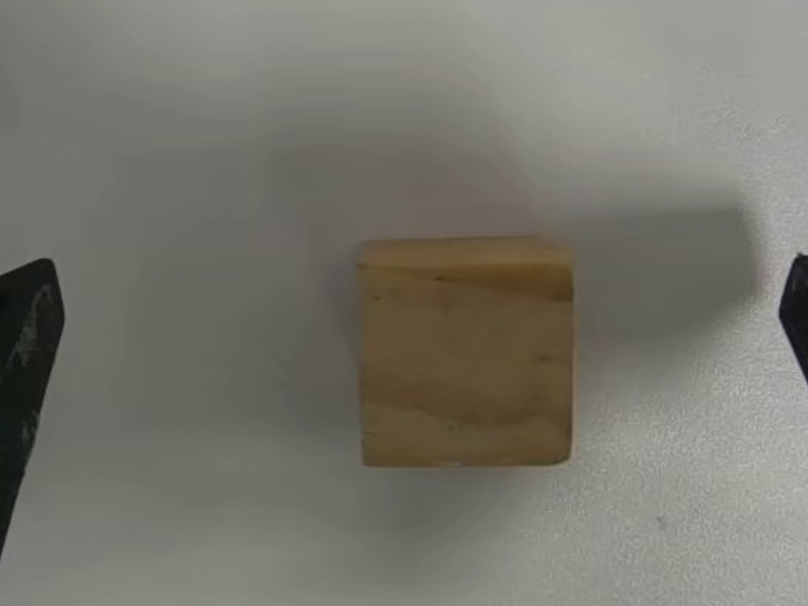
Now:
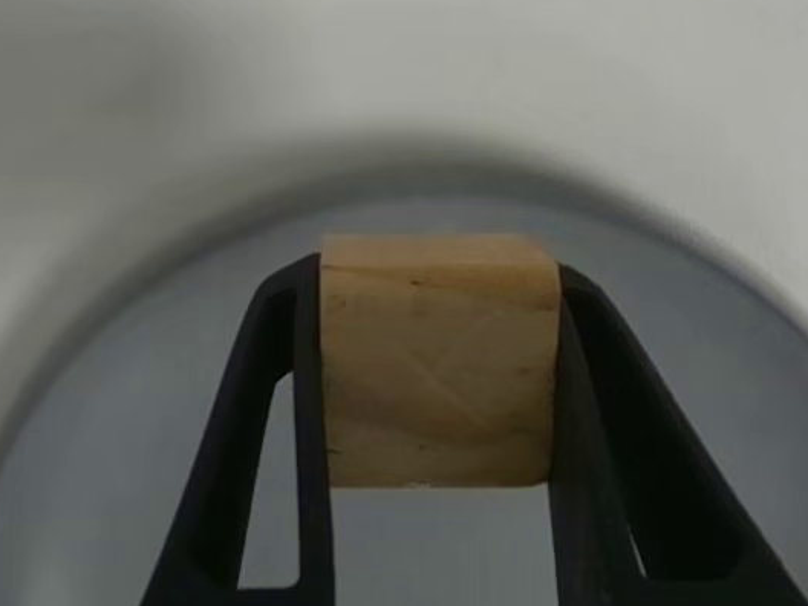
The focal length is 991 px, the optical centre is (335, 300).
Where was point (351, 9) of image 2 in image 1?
hidden
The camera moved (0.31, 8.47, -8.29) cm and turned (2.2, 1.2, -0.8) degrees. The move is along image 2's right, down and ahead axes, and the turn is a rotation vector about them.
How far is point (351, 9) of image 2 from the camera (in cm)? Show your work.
Match in image 1: hidden, so can't triangulate
Depth ≈ 23.1 cm
